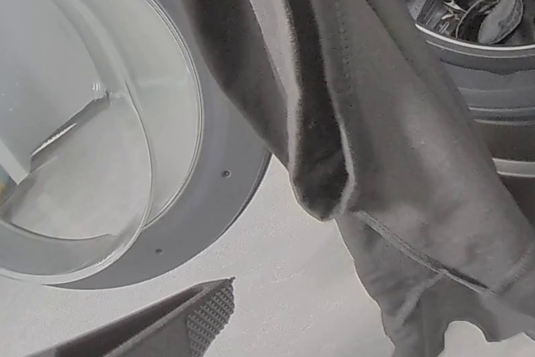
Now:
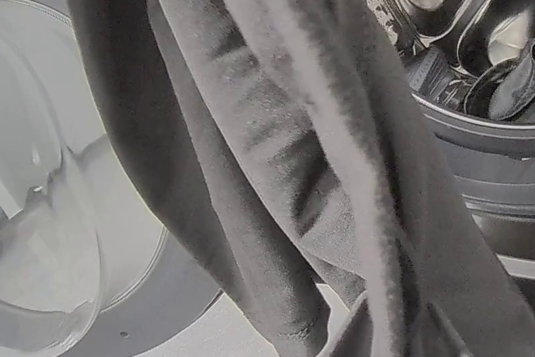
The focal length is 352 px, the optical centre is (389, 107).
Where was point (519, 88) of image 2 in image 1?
[504, 18]
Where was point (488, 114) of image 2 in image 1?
[477, 40]
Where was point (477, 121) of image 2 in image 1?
[468, 45]
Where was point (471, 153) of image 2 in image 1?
[462, 70]
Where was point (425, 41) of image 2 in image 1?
out of view
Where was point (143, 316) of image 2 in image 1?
[178, 231]
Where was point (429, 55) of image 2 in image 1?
out of view
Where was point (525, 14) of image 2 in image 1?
out of view
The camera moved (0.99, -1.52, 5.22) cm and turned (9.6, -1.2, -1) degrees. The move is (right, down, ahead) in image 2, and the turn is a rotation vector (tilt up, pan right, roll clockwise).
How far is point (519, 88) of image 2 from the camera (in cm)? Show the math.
Same point in image 1: (504, 18)
Lens distortion: too large to triangulate
Depth by eye ≈ 34.7 cm
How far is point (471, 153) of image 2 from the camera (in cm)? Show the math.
Same point in image 1: (462, 70)
Lens distortion: small
Without the rotation = (462, 70) rotated by (-9.6, 1.2, 1) degrees = (470, 130)
Parallax in y = 130 - 153 = -23 px
Pixels from centre = 130 - 107 = 23 px
Depth = (focal length × move down - pixels from centre × move ahead) / parallax = (352 × (-1.52) - 23 × 5.22) / (-23) = (-535.04 - 120.06) / (-23) = -655.1 / (-23) = 28.5 cm
